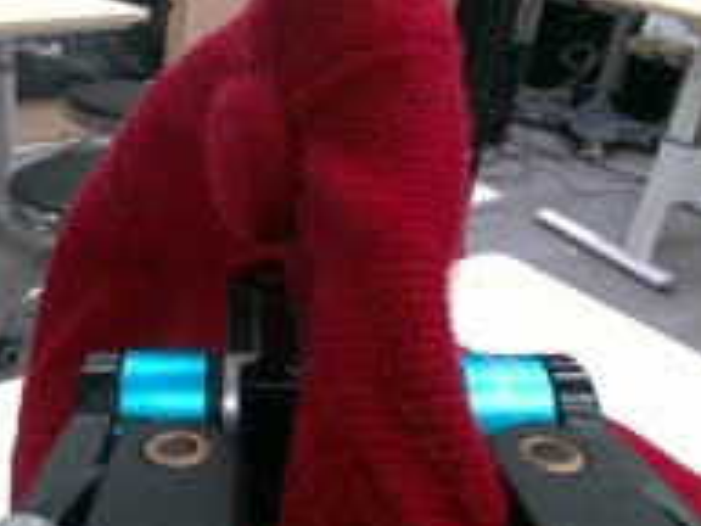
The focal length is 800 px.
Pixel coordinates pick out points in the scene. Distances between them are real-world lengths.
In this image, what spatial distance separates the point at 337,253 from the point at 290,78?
0.022 m

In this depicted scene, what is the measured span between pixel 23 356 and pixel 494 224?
155.1cm

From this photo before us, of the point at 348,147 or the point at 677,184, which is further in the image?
the point at 677,184

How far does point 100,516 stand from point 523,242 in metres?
2.499

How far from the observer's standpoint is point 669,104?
12.188 ft

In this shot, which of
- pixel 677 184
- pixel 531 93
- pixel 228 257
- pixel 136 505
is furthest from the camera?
pixel 531 93

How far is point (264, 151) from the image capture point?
0.279ft

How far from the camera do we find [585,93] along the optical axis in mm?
3748

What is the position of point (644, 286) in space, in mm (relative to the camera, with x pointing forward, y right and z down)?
(2389, 824, 70)

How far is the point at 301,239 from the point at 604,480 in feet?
0.121

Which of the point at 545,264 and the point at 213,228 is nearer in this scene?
the point at 213,228

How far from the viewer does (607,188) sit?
3.102m

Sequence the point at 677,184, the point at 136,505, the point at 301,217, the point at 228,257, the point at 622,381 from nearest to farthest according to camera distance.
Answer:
the point at 136,505 → the point at 301,217 → the point at 228,257 → the point at 622,381 → the point at 677,184

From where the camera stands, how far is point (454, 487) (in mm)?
70

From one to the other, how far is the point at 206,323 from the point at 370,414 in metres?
0.069

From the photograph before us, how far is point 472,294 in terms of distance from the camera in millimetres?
728

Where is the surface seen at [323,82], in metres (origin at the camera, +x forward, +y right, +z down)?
(0.083, -0.003, -0.019)

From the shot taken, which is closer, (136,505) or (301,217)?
(136,505)

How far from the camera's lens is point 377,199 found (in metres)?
0.077

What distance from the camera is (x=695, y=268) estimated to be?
2576 mm

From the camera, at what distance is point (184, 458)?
7.2 cm

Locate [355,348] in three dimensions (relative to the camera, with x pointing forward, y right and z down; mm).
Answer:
(73, 0, 8)
